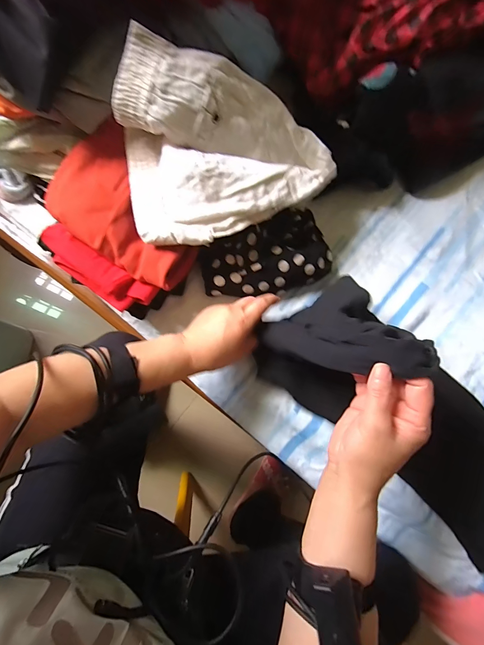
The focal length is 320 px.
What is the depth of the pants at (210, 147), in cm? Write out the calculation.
Edges: (127, 163), (335, 163)
Physical size ≈ 26.4 cm
Size in pixels = 335 − 127 = 208 px
Depth = focal length × physical size ÷ size in pixels = 320 × 26.4 ÷ 208 = 40.6 cm
